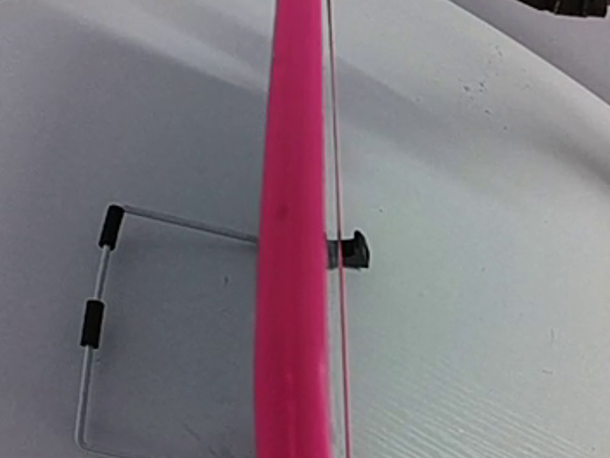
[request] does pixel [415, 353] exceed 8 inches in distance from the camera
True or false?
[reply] True.
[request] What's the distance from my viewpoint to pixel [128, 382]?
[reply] 12.3 inches.
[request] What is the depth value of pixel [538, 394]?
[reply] 15.1 inches.
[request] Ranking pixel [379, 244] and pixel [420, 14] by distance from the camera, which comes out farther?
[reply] Pixel [420, 14].
